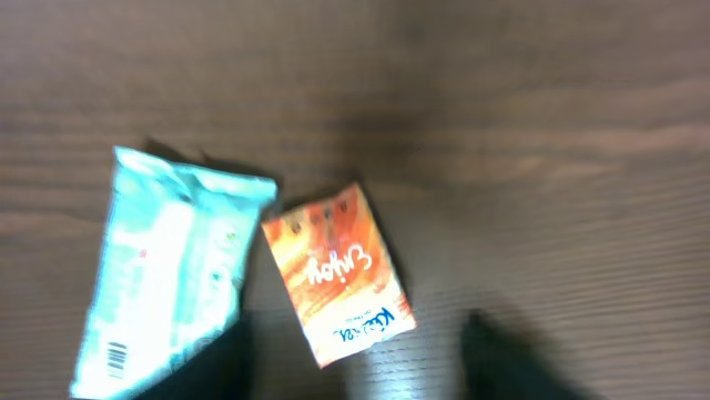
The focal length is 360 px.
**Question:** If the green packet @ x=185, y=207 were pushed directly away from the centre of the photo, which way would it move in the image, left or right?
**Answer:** left

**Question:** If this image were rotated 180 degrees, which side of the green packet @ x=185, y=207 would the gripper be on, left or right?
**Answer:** left

